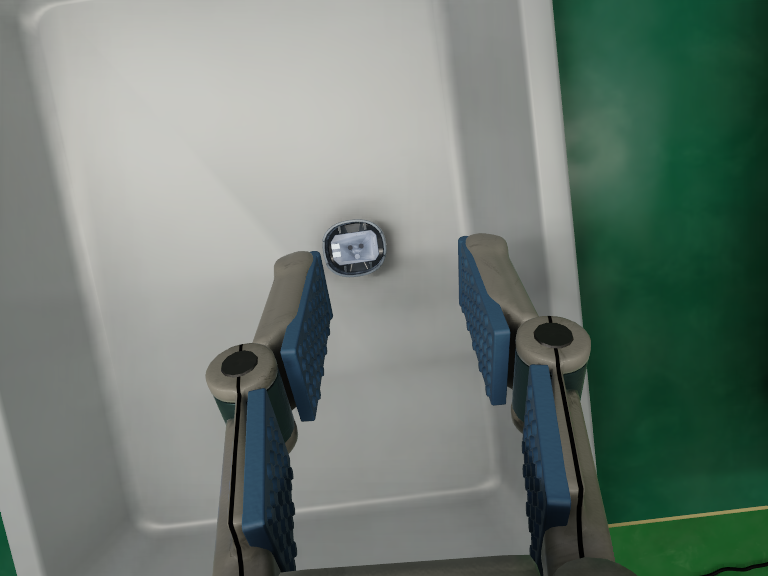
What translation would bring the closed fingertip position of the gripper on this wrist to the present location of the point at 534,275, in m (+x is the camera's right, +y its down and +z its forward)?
(0.059, -0.010, 0.063)

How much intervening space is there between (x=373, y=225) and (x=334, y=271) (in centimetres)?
2.7

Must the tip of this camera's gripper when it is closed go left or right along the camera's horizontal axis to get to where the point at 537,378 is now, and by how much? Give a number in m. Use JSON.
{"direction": "right", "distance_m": 0.027}

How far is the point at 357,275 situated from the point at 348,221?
2.5 cm

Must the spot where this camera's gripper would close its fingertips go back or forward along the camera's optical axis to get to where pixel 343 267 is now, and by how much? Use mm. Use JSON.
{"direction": "forward", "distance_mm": 93}

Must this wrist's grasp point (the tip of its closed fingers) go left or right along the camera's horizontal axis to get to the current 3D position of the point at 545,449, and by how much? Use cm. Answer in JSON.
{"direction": "right", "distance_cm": 2.4}

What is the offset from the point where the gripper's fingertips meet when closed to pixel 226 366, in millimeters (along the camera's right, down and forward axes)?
(-36, 12, -34)

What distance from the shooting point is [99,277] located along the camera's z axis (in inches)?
9.26

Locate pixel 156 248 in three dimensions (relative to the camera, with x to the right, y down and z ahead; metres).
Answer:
(-0.110, -0.019, 0.233)

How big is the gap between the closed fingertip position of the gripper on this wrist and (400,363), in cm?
10.6

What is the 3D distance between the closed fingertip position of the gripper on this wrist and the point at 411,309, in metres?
0.10

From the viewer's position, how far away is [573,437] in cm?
8.1

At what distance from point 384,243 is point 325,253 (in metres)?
0.03

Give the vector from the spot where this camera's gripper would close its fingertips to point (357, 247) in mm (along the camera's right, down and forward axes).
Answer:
(-15, -24, 89)

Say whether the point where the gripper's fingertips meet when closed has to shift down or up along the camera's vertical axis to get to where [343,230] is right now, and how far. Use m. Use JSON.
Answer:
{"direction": "up", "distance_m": 0.032}

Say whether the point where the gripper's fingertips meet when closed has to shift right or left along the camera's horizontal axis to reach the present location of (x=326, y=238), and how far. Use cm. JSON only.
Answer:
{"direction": "left", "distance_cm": 2.9}

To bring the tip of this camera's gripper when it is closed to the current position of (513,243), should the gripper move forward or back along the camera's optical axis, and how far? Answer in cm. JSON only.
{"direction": "forward", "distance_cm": 6.9}

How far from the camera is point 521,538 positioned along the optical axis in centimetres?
22.4

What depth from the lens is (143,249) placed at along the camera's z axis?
23.3cm

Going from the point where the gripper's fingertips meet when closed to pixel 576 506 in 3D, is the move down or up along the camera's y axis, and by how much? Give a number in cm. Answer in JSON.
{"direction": "down", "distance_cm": 2.9}
